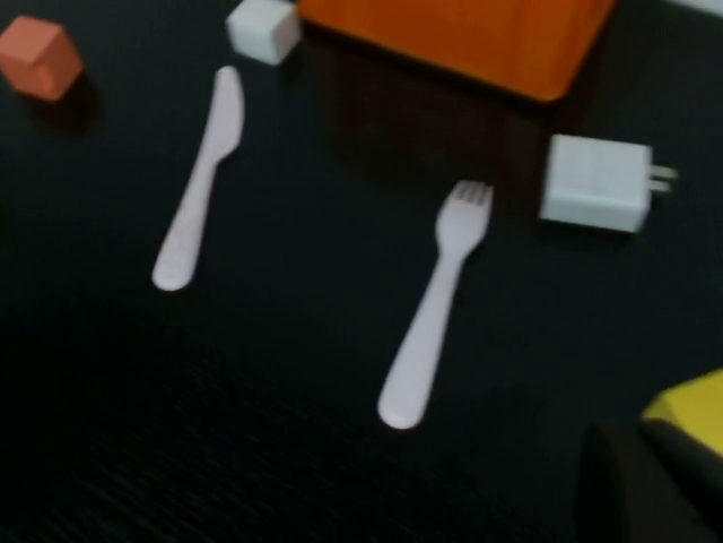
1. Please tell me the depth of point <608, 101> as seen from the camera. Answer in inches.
Around 17.2 in.
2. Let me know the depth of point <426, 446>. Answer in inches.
Around 13.2 in.
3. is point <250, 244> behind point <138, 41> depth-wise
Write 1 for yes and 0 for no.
0
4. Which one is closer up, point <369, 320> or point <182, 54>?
Point <369, 320>.
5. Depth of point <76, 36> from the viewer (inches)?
Around 19.1 in.
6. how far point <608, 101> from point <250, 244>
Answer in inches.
Around 9.6 in.
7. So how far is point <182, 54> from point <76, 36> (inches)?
Around 3.2 in.
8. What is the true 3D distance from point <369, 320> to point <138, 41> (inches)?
Around 10.7 in.
